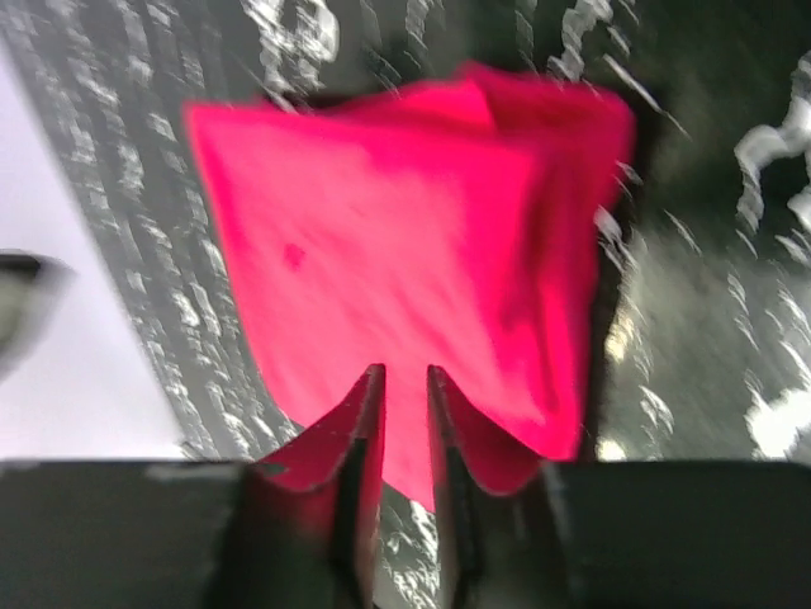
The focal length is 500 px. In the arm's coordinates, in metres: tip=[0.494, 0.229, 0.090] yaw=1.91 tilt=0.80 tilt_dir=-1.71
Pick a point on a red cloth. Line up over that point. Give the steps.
Red cloth: at (409, 231)
Where the gripper would land: (482, 321)
Offset right in the image ~ -0.034 m
Offset up in the image ~ 0.025 m
Image right, in the arm's axes = (cos(yaw), sin(yaw)) = (cos(1.91), sin(1.91)) = (-0.333, 0.943)
Image up, in the arm's axes = (-sin(yaw), cos(yaw)) = (-0.943, -0.333)
Move = offset right * image right + offset up * image up = -0.034 * (-0.333, 0.943) + 0.025 * (-0.943, -0.333) = (-0.012, -0.040) m
New position = tip + move = (0.494, 0.229) + (-0.012, -0.040) = (0.482, 0.189) m
Distance to move = sqrt((-0.012)**2 + (-0.040)**2) = 0.042 m
Already lined up (within 0.02 m)? 0.042 >= 0.02, so no
